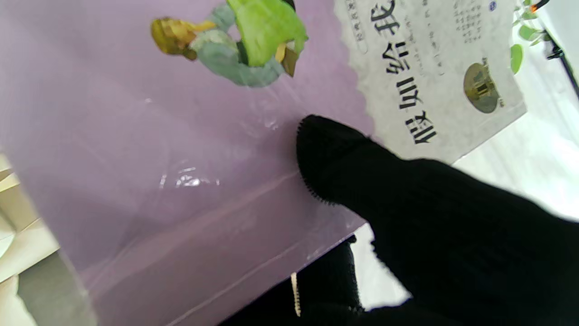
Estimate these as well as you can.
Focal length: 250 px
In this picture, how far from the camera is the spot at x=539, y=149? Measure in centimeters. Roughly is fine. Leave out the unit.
76
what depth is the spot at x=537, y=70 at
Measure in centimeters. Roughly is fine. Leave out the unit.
80
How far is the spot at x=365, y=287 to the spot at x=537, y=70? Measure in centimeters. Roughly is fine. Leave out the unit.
92
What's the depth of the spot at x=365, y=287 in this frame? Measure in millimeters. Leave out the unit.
535
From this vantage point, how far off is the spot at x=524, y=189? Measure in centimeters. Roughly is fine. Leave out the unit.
71
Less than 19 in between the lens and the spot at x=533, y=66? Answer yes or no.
No.
